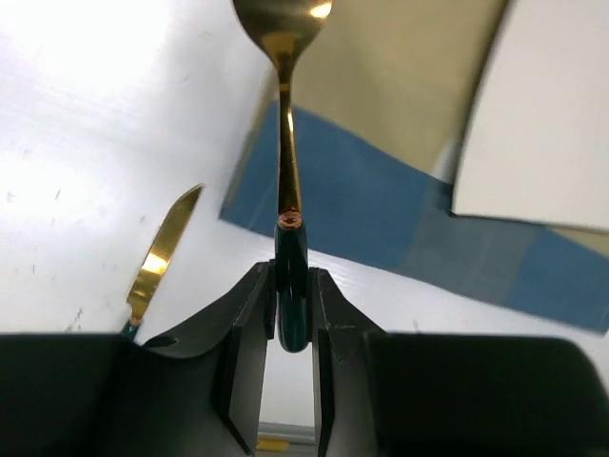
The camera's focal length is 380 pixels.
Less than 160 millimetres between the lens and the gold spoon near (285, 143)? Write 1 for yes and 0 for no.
1
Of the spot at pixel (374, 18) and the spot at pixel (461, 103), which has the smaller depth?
the spot at pixel (374, 18)
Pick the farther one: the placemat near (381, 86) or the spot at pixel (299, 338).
the placemat near (381, 86)
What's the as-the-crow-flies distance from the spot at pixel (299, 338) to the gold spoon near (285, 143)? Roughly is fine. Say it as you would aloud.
seventy-nine millimetres
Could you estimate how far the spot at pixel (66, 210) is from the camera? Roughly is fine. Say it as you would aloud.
two hundred thirty-seven millimetres
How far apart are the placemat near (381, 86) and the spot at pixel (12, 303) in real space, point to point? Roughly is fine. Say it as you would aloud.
two hundred ninety-one millimetres
